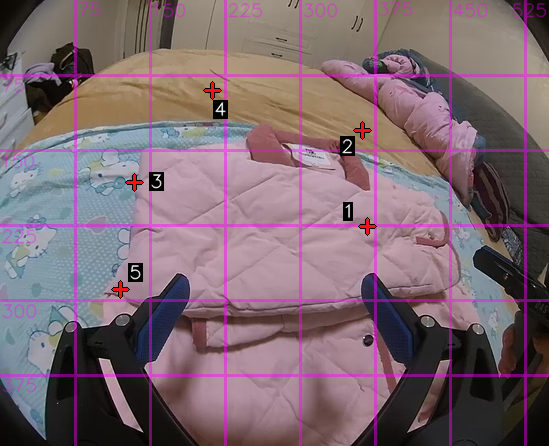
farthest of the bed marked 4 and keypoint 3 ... bed marked 4
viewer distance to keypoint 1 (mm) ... 215
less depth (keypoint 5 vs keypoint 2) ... keypoint 5
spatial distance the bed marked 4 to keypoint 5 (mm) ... 574
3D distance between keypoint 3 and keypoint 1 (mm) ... 315
